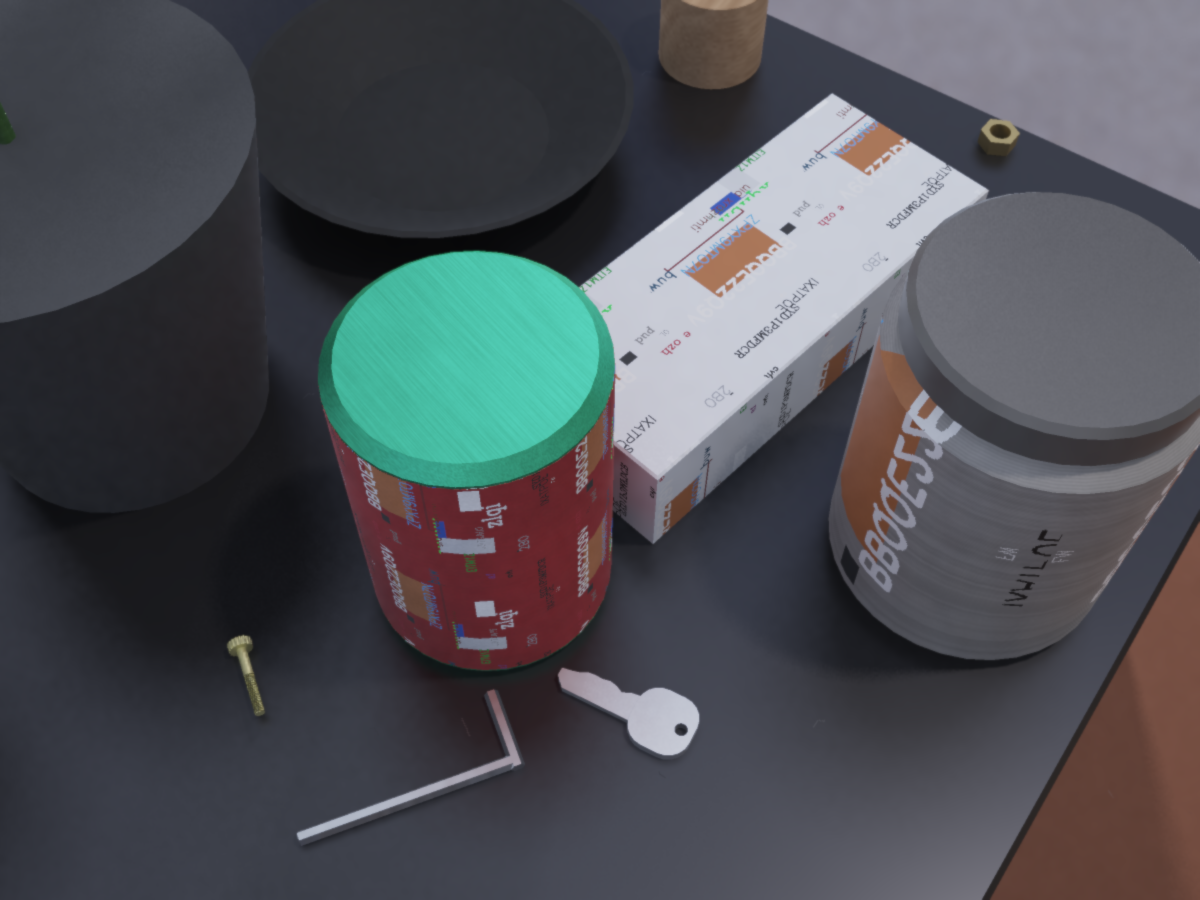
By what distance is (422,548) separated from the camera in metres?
0.35

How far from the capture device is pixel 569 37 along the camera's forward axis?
54.0cm

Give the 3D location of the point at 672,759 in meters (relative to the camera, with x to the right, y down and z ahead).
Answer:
(0.021, 0.089, 0.392)

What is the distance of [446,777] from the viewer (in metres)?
0.39

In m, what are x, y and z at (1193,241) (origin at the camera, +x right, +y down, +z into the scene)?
(0.221, -0.078, 0.505)

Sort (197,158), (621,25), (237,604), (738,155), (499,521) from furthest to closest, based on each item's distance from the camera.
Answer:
(621,25), (738,155), (237,604), (197,158), (499,521)

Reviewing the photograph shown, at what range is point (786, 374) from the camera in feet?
1.40

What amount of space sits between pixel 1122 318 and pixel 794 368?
4.67 inches

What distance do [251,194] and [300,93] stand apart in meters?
0.17

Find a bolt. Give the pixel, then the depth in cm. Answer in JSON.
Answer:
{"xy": [242, 651], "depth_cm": 40.5}

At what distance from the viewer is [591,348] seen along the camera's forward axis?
0.34 m

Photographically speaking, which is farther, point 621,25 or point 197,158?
point 621,25

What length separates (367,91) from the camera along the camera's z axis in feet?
1.78

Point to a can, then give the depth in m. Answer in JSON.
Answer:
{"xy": [477, 453], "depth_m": 0.318}

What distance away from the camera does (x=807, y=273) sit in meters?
0.44

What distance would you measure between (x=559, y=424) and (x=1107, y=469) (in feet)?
0.43

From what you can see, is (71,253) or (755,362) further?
(755,362)

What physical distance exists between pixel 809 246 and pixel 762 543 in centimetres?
10.1

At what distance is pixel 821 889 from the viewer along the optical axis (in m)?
0.37
